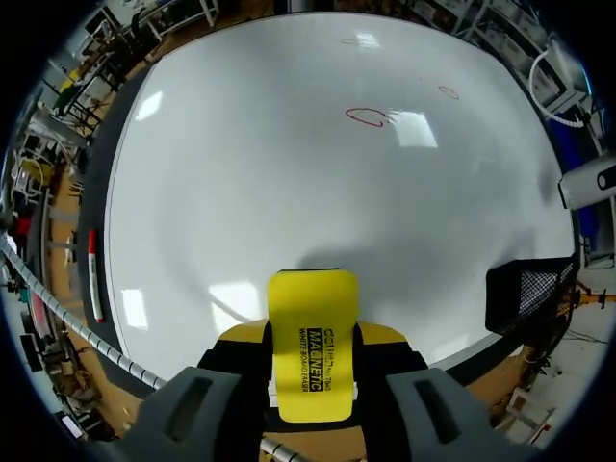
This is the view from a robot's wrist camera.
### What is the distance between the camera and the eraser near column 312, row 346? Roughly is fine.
9 centimeters

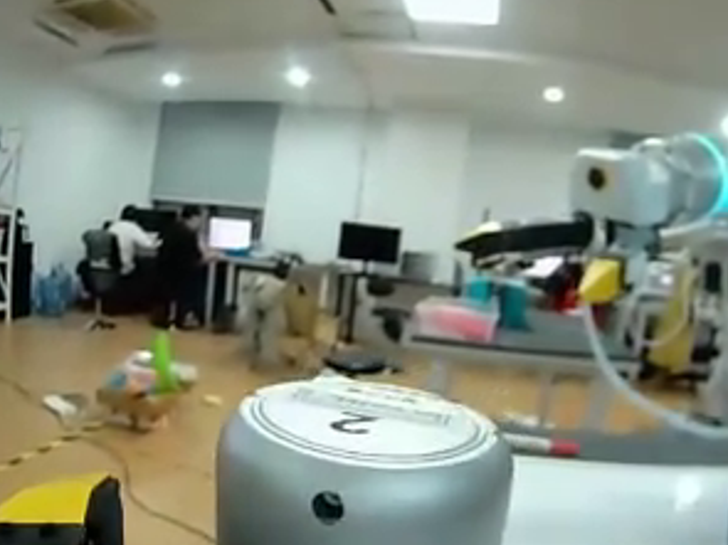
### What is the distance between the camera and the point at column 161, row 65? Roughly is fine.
432 centimeters

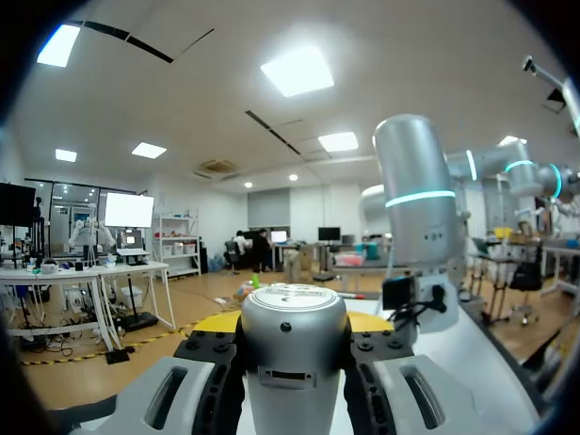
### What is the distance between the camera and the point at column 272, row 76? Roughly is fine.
162 centimeters

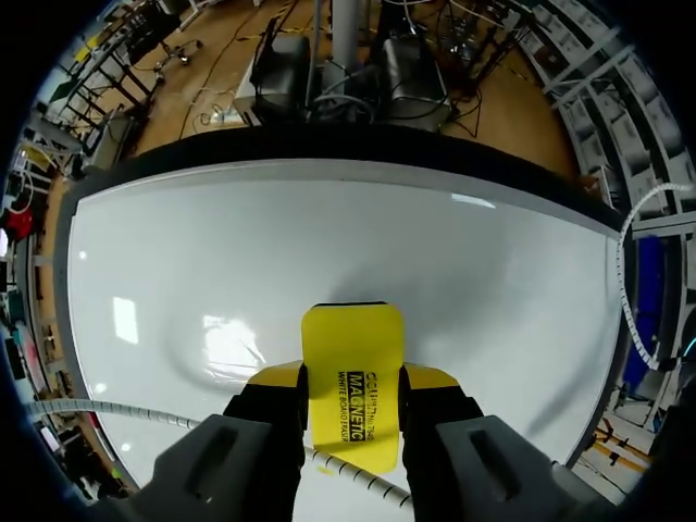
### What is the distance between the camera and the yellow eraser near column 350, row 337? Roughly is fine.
10 centimeters

